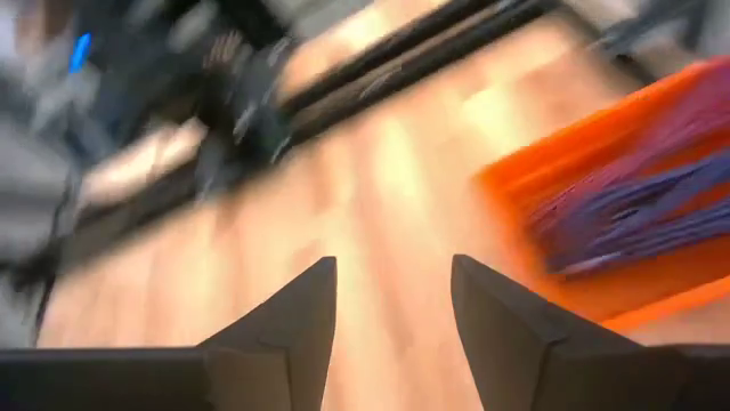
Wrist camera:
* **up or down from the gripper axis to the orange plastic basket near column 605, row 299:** Down.
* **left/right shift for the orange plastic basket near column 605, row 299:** Right by 127 mm.
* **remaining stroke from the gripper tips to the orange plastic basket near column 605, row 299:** 81 mm.
